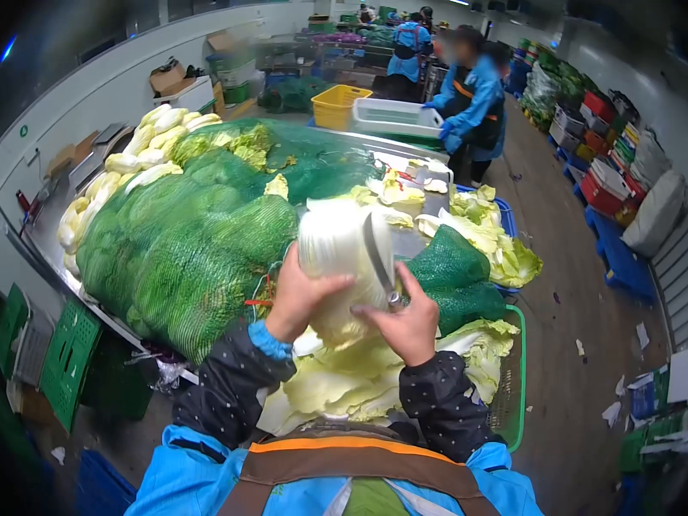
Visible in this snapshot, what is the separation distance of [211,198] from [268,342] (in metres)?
0.426

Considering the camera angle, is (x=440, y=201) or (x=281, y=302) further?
(x=440, y=201)

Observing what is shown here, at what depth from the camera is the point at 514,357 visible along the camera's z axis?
838 mm

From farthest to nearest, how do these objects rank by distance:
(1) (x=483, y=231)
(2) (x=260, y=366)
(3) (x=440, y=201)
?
(3) (x=440, y=201)
(1) (x=483, y=231)
(2) (x=260, y=366)

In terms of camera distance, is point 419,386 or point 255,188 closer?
point 419,386

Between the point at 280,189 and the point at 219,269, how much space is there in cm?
48.3

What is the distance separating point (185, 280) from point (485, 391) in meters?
1.054

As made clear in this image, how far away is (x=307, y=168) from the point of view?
0.922m

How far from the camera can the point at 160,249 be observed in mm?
425

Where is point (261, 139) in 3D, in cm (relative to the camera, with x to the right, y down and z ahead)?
(-34.1, -48.0, 96.6)

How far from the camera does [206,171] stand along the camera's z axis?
2.711 ft

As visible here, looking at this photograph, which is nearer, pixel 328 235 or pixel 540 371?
pixel 328 235

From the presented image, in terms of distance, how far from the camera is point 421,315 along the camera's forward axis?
11.83 inches

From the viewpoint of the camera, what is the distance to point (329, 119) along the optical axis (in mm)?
2627

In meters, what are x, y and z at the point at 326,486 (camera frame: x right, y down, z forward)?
(-0.020, 0.204, 0.169)

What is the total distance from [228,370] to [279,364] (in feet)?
0.210

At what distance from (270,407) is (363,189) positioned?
714 millimetres

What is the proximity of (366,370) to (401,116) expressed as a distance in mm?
1703

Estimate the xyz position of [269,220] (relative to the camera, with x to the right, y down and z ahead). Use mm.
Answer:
(-163, -81, 557)

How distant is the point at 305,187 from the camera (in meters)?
0.882

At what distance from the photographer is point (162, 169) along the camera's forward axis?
2.022 ft

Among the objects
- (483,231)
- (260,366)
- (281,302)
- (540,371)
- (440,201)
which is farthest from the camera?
(540,371)

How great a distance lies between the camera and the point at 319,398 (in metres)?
0.437
